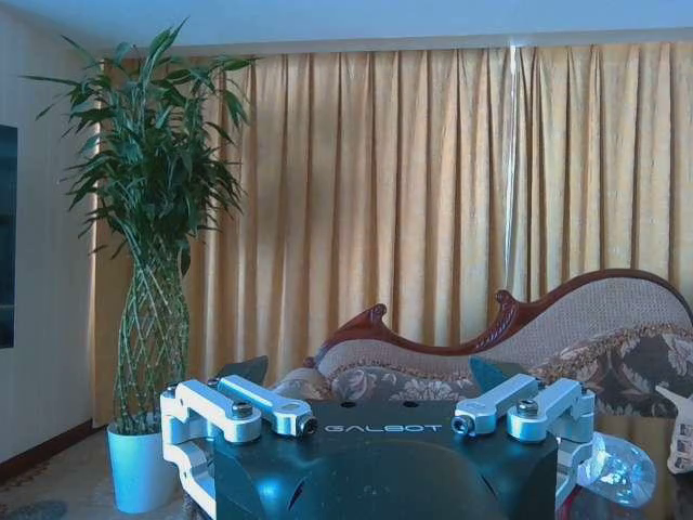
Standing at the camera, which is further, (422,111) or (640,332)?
(422,111)

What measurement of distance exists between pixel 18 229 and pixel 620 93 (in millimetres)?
3308

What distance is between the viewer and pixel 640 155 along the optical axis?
2.38m

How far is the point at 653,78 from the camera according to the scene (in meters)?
2.38

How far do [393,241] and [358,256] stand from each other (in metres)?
0.22

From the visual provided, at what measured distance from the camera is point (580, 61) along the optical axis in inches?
95.28

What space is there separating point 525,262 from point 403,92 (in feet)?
3.98

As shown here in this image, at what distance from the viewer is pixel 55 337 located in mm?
2356

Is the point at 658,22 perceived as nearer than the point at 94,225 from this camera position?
Yes

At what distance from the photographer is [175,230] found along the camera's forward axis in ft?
6.22

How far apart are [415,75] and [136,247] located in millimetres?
1789

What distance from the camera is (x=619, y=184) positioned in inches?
94.00

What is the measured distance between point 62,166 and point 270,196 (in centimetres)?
115.6

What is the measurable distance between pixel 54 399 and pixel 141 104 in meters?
1.71

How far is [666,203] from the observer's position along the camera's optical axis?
234.6 centimetres

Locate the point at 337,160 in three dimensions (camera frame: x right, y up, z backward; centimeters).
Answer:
(-6.4, 62.3, -253.2)

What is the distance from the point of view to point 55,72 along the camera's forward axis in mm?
2295

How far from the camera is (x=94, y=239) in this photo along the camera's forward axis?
2.61 m

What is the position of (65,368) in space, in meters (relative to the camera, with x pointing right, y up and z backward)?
(-1.626, -0.593, -2.432)

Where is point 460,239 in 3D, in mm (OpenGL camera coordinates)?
(650, 149, -2460)

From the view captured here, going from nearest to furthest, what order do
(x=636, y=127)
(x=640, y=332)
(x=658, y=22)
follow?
1. (x=640, y=332)
2. (x=658, y=22)
3. (x=636, y=127)

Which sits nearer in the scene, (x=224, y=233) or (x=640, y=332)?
(x=640, y=332)

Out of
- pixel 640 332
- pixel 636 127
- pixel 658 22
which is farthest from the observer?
pixel 636 127
